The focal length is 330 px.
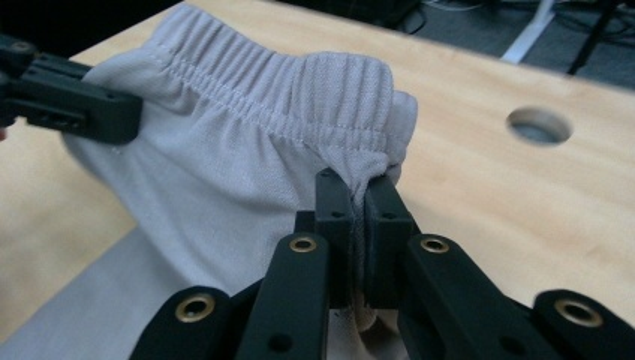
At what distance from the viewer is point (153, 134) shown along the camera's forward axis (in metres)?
0.124

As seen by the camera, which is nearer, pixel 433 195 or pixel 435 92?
pixel 433 195

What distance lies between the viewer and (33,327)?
0.213 metres

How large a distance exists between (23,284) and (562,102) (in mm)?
467

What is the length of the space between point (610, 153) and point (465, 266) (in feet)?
0.926

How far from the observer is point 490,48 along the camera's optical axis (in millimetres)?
1479

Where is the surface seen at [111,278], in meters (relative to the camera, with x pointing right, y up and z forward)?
(-0.146, -0.070, 0.230)

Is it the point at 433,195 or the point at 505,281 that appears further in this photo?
the point at 433,195

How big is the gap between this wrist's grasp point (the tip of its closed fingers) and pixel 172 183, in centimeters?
6.1

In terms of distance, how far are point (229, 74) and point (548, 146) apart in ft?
0.877

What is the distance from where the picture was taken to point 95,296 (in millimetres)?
223

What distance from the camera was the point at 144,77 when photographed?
4.61 inches

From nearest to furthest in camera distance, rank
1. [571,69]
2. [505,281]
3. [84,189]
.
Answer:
1. [505,281]
2. [84,189]
3. [571,69]

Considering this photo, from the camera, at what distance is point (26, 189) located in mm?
297

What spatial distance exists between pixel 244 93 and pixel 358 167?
0.168 ft

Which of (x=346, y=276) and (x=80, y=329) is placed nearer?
(x=346, y=276)

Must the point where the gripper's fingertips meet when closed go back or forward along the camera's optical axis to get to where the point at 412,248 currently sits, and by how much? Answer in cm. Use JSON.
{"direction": "back", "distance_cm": 4.3}

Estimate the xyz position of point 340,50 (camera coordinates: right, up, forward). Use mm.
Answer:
(29, 156, 393)

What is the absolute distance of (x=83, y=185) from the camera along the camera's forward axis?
29.3 cm

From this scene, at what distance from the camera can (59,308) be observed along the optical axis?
0.722 feet

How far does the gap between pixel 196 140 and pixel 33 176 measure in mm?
299

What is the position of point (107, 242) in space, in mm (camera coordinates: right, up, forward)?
(-163, -49, 251)

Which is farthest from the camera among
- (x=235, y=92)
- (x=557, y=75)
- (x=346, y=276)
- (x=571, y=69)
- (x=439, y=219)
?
(x=571, y=69)

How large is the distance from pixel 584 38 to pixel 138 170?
190.3 centimetres

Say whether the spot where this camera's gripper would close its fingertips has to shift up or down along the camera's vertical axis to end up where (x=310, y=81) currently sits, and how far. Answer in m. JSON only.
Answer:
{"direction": "up", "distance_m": 0.037}

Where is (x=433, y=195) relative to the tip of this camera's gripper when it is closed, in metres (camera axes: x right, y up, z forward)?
(0.080, -0.006, 0.135)

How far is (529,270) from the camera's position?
0.205 m
